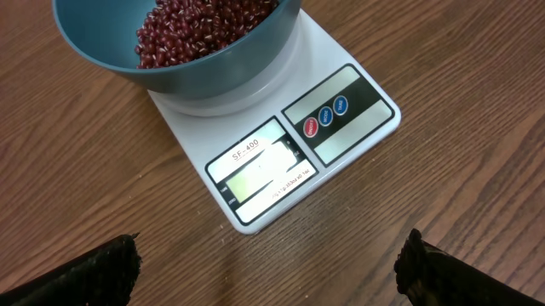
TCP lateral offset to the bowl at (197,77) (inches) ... left 1.7
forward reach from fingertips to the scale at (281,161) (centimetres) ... 11.1
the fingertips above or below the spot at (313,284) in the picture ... above
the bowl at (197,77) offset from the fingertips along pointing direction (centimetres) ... 8.7
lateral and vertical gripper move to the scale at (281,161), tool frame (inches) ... right 0.2 and down 0.9
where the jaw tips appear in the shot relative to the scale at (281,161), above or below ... below
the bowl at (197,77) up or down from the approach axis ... up
